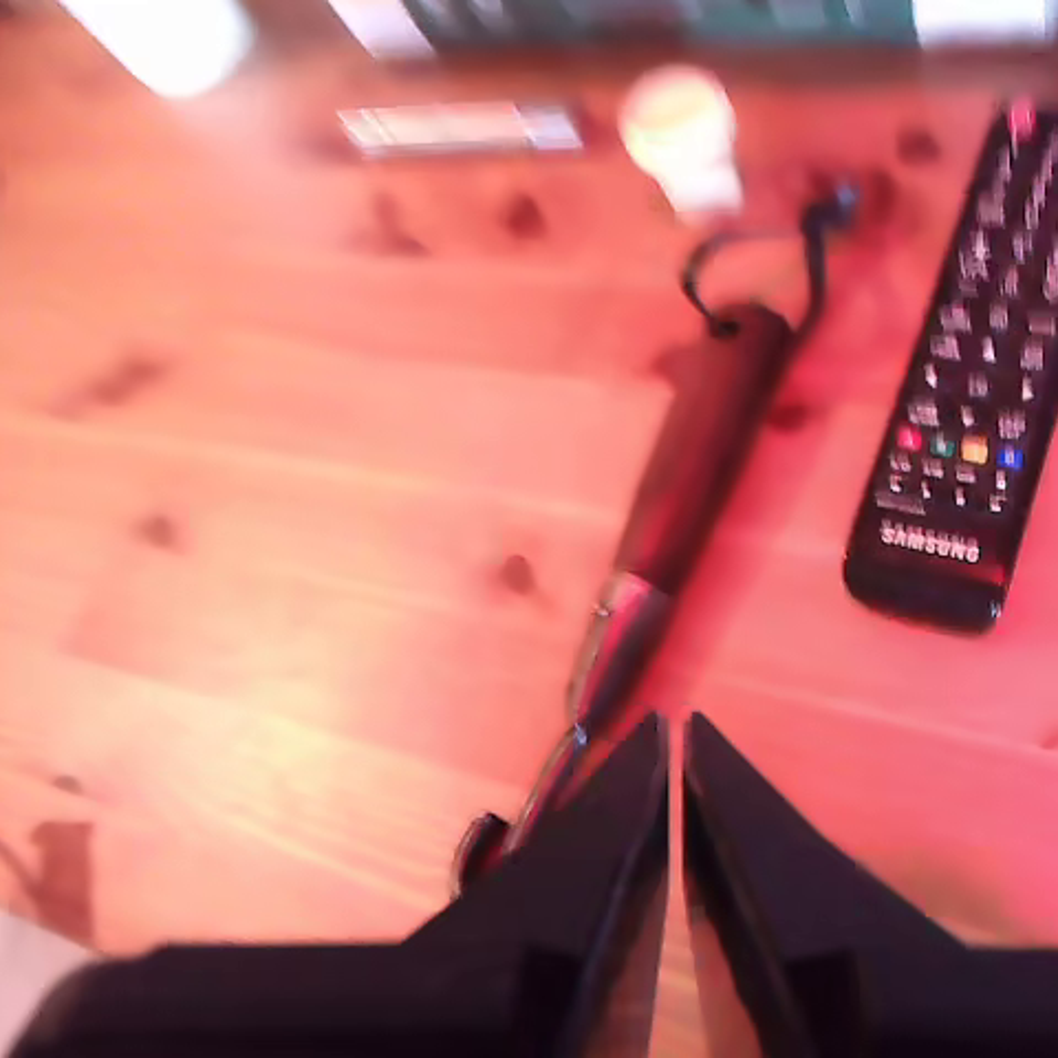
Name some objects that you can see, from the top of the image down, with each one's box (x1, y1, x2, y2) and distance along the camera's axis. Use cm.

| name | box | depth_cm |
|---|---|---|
| white plastic object | [619, 64, 743, 216] | 34.6 |
| dark wooden handle tool | [454, 304, 796, 886] | 31.2 |

